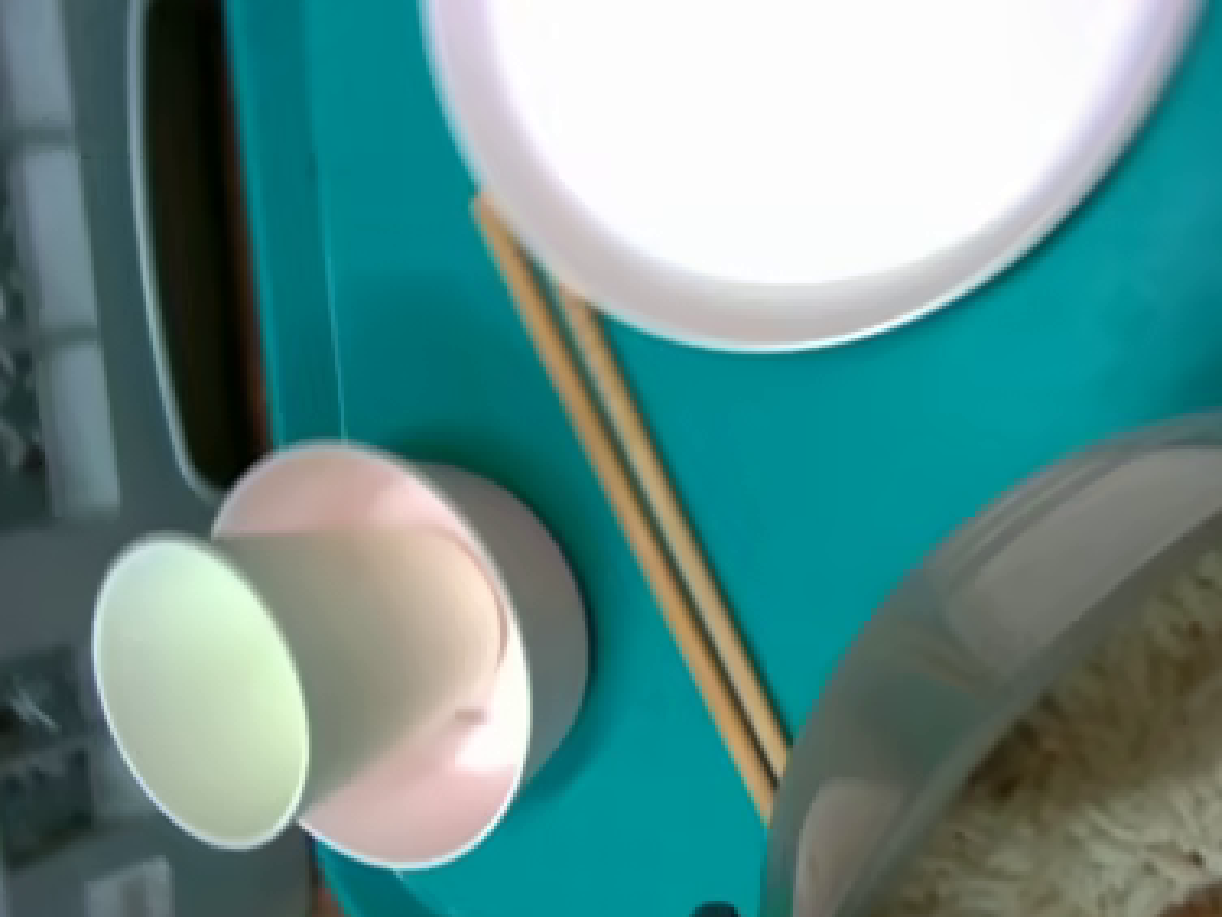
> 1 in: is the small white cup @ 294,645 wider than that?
yep
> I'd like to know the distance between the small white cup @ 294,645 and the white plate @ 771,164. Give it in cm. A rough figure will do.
about 16 cm
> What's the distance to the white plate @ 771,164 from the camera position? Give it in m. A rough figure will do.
about 0.25 m
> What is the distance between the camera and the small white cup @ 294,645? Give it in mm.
about 238 mm
